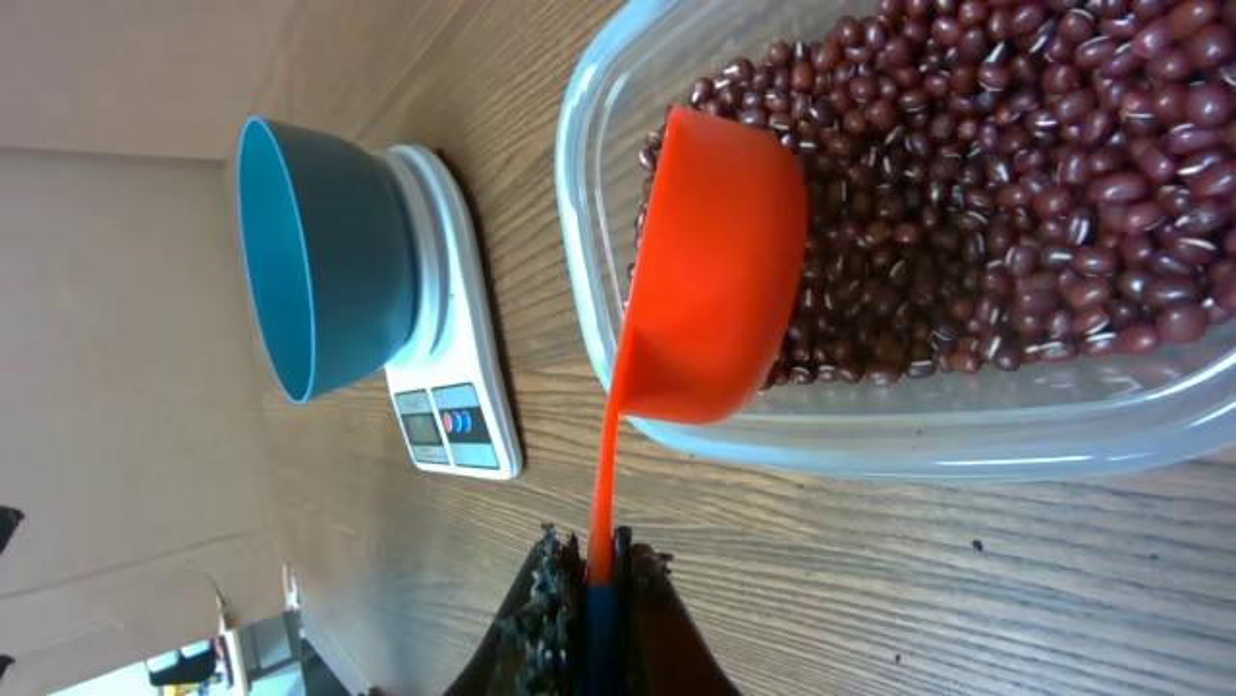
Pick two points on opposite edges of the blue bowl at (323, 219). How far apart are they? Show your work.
Physical size: about 14.0 cm
Edges: (310, 129), (347, 384)
Apparent size = sqrt((347 - 310)^2 + (384 - 129)^2) = 258 px
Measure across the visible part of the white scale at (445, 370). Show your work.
Physical size: about 21.3 cm
Edges: (397, 145), (466, 475)
Apparent size = sqrt((466 - 397)^2 + (475 - 145)^2) = 337 px
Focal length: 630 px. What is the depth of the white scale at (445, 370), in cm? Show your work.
Distance = focal length * physical size / apparent size = 630 * 21.3 / 337 = 39.8 cm
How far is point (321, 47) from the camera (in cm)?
56.7
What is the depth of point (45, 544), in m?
0.877
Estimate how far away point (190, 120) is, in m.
0.826
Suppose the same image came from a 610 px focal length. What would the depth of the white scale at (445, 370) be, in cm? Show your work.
Distance = focal length * physical size / apparent size = 610 * 21.3 / 337 = 38.6 cm
